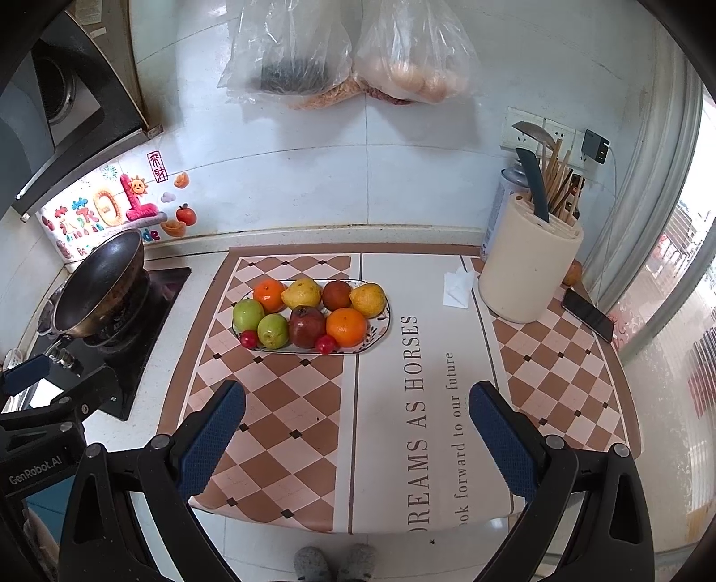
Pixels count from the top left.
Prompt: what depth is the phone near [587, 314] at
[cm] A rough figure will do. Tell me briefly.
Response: It's about 47 centimeters away.

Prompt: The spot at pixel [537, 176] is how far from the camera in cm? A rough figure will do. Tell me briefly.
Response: Maybe 32 centimeters.

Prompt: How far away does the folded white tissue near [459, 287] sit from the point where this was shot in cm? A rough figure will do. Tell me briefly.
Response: Close to 51 centimeters.

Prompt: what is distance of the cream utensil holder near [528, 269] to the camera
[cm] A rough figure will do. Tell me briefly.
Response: Estimated at 39 centimeters.

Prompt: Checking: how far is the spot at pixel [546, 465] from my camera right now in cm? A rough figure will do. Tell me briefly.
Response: Close to 6 centimeters.

